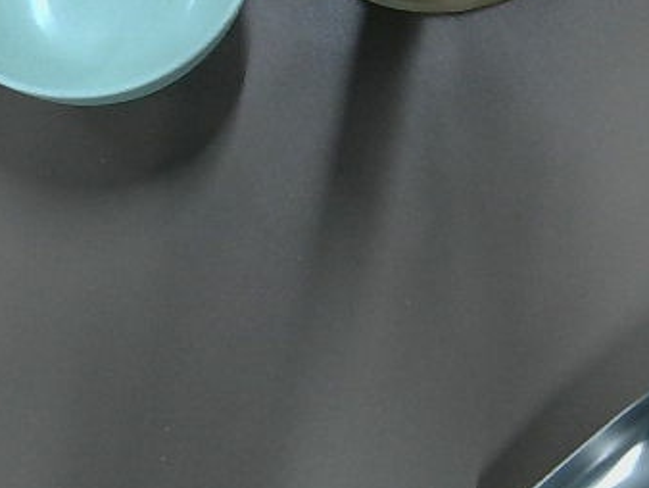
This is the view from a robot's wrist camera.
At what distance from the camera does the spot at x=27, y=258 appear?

36.0 centimetres.

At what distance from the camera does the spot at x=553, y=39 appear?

38.0 centimetres.

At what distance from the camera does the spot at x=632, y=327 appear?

36.3 centimetres.

